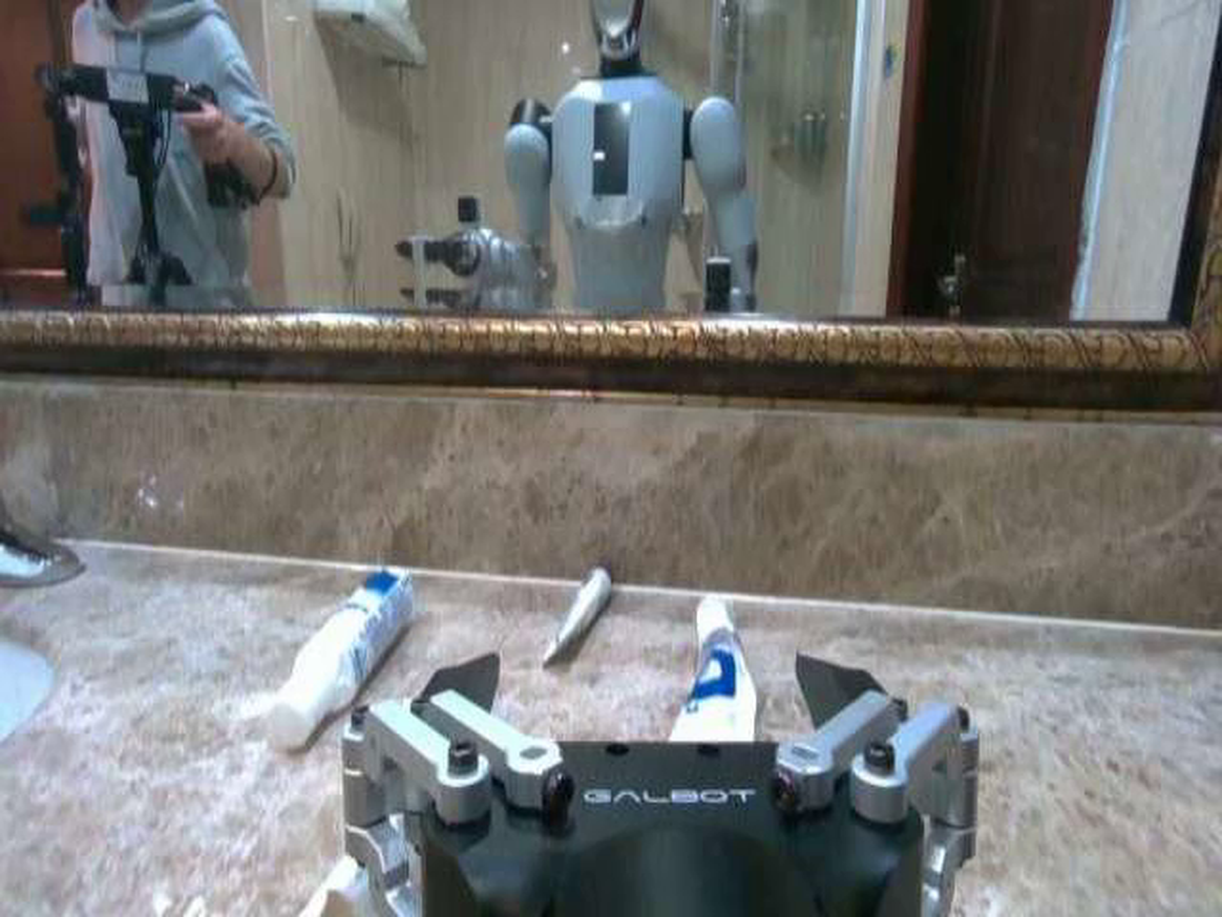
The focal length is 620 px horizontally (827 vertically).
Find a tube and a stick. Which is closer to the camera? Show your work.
Tube: pixel (344, 656), depth ≈ 39.5 cm
Stick: pixel (577, 612), depth ≈ 46.9 cm
Depths: 39.5 < 46.9
Closer to the camera: tube
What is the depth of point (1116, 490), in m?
0.48
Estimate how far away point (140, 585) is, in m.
0.55
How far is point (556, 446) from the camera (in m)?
0.54
